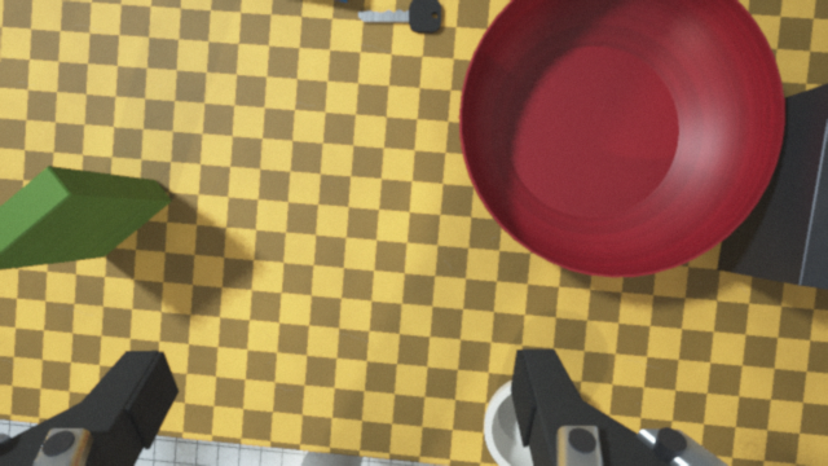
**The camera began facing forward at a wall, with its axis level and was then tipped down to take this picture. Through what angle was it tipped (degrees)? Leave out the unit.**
87

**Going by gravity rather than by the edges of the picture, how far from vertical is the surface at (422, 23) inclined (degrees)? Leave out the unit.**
88

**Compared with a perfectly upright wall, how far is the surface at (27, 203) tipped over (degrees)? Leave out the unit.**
90

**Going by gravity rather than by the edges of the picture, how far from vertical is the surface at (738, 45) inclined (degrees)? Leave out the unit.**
19

